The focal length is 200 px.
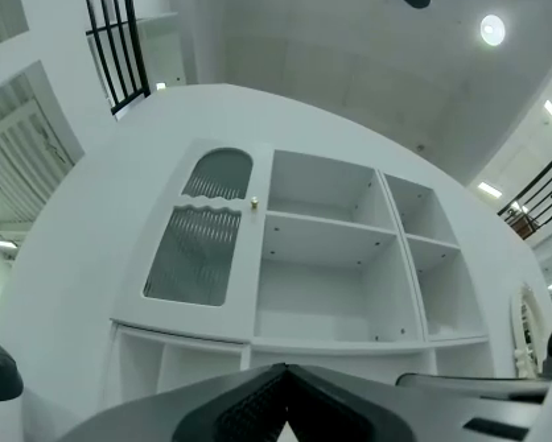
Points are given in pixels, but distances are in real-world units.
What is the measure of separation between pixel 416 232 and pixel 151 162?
1438 mm

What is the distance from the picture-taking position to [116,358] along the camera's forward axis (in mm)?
277

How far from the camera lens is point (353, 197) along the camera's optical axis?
0.849 metres

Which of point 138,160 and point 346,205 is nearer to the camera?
point 346,205

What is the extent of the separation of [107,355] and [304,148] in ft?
4.355

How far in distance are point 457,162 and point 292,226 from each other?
5368 mm

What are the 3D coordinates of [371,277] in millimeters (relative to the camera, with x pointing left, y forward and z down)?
(-332, 624, 188)

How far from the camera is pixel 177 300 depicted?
1.168 ft

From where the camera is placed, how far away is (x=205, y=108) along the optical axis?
5.362ft

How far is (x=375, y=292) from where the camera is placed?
1.905 feet

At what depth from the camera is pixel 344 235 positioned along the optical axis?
563mm

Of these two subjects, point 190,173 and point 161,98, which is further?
point 161,98

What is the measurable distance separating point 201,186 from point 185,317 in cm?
36.5

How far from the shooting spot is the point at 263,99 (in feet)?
6.119

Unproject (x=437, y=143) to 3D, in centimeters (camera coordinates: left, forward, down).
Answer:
(-407.7, 427.7, -220.7)

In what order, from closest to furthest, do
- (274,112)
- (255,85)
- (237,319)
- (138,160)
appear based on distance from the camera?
(237,319) → (138,160) → (274,112) → (255,85)

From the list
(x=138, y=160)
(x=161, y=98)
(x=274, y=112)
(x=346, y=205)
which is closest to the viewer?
(x=346, y=205)

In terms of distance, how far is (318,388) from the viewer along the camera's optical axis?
0.065 m

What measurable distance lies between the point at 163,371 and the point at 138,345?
0.172 m

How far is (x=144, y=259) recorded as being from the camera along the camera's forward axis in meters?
0.402

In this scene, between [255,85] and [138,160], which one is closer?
[138,160]

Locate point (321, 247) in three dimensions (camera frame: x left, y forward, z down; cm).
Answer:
(-14.5, 62.2, 8.2)

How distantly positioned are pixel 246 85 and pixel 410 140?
4079mm
